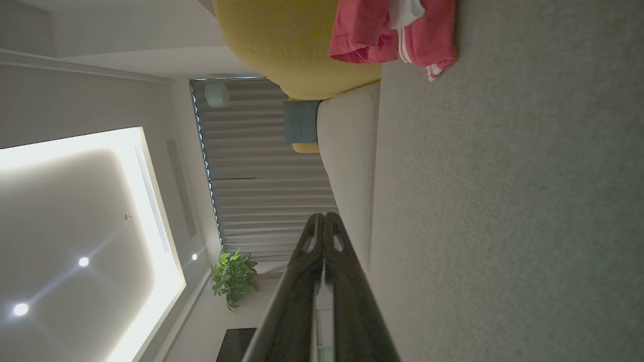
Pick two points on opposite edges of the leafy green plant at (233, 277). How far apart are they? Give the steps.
Physical size ≈ 77.2 cm
Endpoints: (232, 253), (236, 307)
Size in the image = sqrt((236 - 232)^2 + (307 - 253)^2) = 54 px
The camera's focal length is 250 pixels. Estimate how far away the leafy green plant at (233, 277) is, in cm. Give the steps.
Distance from the camera = focal length * physical size / size in the image = 250 * 77.2 / 54 = 357.4 cm
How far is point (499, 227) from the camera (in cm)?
14.6
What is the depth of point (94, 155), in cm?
235.8
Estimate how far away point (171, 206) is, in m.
3.495
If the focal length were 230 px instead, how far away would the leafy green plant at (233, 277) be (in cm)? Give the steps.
Distance from the camera = focal length * physical size / size in the image = 230 * 77.2 / 54 = 328.8 cm
